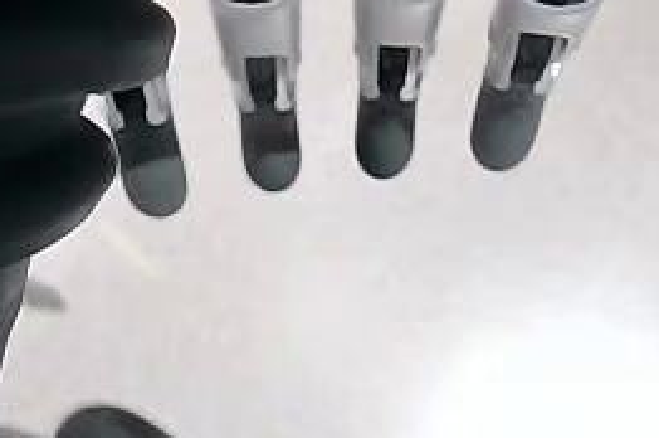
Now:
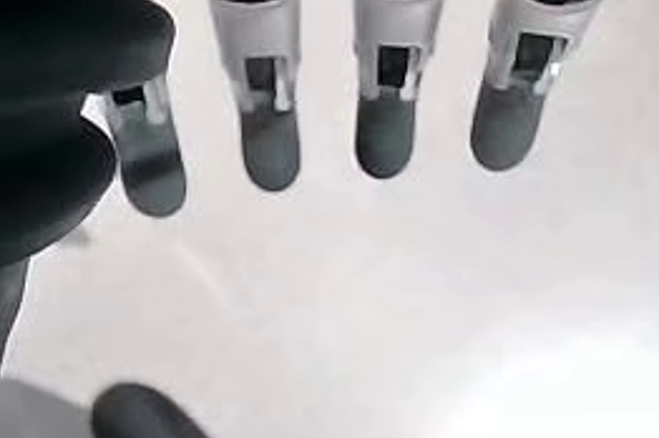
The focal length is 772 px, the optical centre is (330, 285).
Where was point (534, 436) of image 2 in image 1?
[529, 391]
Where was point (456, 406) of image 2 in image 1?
[444, 374]
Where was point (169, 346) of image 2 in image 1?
[132, 362]
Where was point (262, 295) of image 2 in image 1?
[223, 292]
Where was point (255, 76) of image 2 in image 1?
on the gripper
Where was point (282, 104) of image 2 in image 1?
on the gripper
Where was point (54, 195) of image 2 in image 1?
on the gripper
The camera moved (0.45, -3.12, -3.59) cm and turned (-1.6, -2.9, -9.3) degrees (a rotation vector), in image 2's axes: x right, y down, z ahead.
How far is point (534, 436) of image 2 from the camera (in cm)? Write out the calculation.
In image 1: (529, 391)
Lens distortion: small
Without the rotation = (529, 391) rotated by (1.6, 2.9, 9.3) degrees = (552, 405)
Parallax in y = 405 - 436 = -31 px
Pixels from centre = 405 - 285 = 120 px
Depth = (focal length * move down - pixels from centre * move ahead) / parallax = (772 * (-3.12) - 120 * (-3.59)) / (-31) = (-2408.64 - (-430.8)) / (-31) = -1977.84 / (-31) = 63.8 cm
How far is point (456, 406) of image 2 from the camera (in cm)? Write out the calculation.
In image 1: (444, 374)
Lens distortion: small
Without the rotation = (444, 374) rotated by (1.6, 2.9, 9.3) degrees = (469, 373)
Parallax in y = 373 - 406 = -33 px
Pixels from centre = 373 - 285 = 88 px
Depth = (focal length * move down - pixels from centre * move ahead) / parallax = (772 * (-3.12) - 88 * (-3.59)) / (-33) = (-2408.64 - (-315.92)) / (-33) = -2092.72 / (-33) = 63.4 cm
